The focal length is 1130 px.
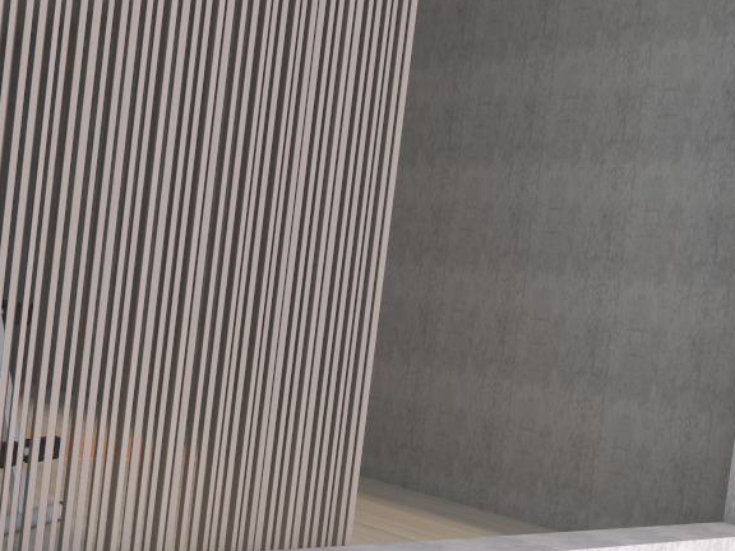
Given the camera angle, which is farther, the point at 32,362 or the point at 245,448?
the point at 245,448

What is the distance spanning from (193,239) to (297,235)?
297 millimetres

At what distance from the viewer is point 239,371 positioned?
2.58 meters

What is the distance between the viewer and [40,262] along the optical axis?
2.22 metres

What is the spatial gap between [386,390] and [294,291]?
3175mm

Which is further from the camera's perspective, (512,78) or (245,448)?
(512,78)

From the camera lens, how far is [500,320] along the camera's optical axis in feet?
17.5

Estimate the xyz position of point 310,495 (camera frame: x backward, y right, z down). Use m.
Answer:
(-2.75, -0.14, 0.54)

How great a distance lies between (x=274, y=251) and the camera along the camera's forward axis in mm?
2632

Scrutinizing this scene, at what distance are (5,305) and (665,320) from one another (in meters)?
2.62

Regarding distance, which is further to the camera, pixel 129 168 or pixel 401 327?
pixel 401 327

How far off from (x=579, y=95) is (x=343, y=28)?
2607 millimetres

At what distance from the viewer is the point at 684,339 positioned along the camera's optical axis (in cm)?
464

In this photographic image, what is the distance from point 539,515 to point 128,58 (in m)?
3.34

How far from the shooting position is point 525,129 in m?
5.36

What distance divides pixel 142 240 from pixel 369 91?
0.73 m

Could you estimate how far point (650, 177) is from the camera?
4.85m

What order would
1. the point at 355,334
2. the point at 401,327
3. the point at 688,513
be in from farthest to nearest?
the point at 401,327, the point at 688,513, the point at 355,334

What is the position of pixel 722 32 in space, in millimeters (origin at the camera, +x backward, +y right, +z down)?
(-4696, 1408, -960)

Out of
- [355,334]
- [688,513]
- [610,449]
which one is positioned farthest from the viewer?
[610,449]

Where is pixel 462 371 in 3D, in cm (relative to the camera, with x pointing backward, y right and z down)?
(-546, 46, 46)

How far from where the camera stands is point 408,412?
5681 mm

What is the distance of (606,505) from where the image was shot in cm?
480
